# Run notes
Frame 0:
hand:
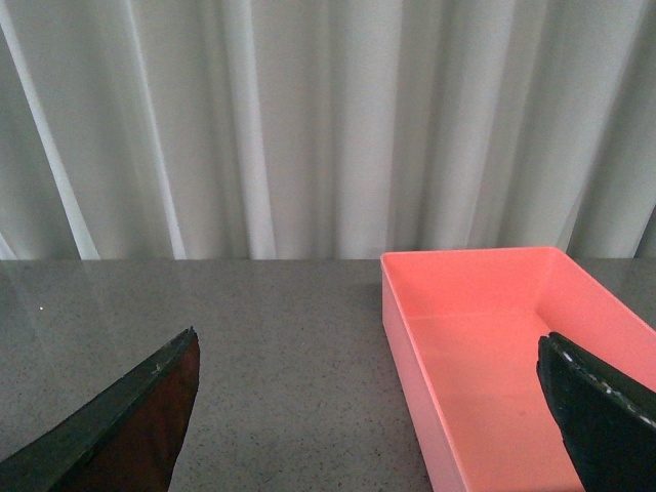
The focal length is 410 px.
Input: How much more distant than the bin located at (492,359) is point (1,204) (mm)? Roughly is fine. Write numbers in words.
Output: one hundred seventy-three millimetres
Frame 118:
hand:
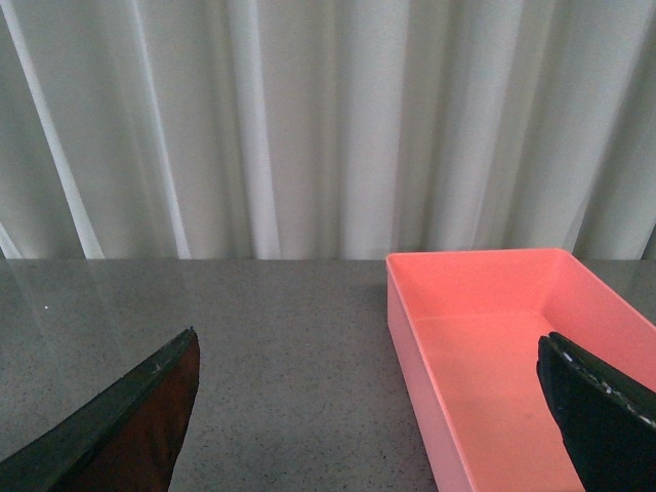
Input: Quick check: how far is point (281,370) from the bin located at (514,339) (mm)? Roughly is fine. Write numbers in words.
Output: two hundred ninety-nine millimetres
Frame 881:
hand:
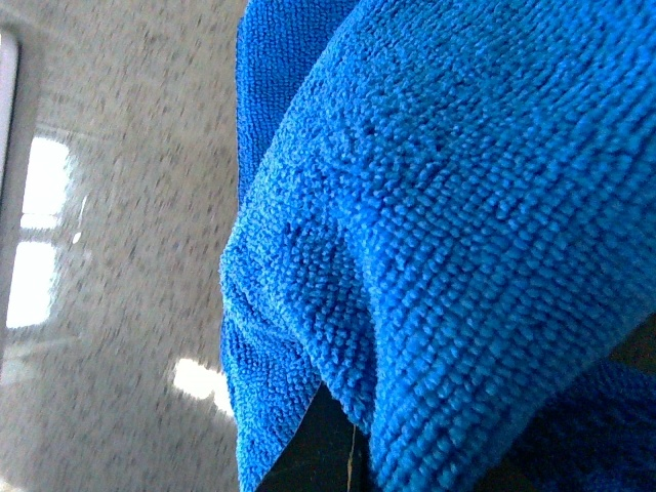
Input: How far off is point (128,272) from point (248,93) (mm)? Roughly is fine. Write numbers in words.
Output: one hundred sixteen millimetres
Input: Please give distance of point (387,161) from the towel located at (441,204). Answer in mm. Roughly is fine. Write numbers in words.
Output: eleven millimetres
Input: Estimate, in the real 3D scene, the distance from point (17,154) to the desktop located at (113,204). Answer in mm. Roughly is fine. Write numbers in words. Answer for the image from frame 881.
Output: one hundred millimetres
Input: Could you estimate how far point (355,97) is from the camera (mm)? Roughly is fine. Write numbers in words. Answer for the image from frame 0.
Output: five hundred ninety-one millimetres
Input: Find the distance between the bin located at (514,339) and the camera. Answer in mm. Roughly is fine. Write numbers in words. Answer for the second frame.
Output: five hundred twenty-four millimetres
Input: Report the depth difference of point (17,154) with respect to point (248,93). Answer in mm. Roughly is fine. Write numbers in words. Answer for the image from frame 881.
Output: one hundred twelve millimetres
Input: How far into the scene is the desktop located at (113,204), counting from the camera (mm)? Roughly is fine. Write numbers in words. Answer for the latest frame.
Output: two hundred eight millimetres
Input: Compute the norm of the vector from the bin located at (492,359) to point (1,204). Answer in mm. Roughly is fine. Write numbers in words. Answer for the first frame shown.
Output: seven hundred eighty-nine millimetres
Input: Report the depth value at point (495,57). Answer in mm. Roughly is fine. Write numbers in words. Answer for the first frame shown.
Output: five hundred forty-nine millimetres
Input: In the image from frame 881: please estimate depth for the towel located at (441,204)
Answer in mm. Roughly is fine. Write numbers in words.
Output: sixty-two millimetres
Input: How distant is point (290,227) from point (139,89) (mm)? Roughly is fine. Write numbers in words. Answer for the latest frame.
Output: one hundred sixty-six millimetres
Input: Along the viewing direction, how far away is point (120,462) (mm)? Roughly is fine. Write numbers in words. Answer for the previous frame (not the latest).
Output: seventy millimetres
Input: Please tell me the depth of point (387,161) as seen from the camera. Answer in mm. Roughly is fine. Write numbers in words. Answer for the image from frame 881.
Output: sixty-five millimetres
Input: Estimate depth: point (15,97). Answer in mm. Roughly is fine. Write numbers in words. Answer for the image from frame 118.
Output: six hundred twelve millimetres
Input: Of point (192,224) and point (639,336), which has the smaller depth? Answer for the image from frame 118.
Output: point (639,336)
